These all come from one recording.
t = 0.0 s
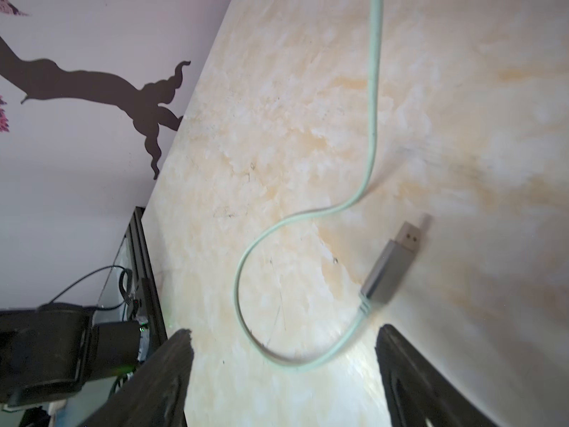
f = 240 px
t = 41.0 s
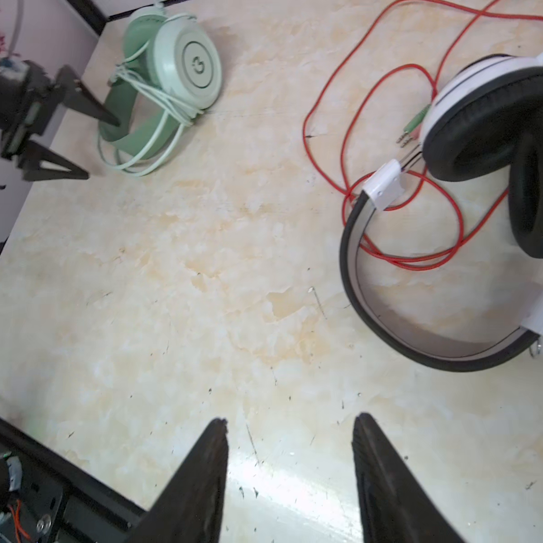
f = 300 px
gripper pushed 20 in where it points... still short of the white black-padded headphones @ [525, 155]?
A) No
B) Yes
A
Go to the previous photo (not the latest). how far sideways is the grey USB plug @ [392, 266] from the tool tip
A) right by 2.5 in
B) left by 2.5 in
A
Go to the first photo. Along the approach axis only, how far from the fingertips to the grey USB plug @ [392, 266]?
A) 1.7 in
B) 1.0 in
A
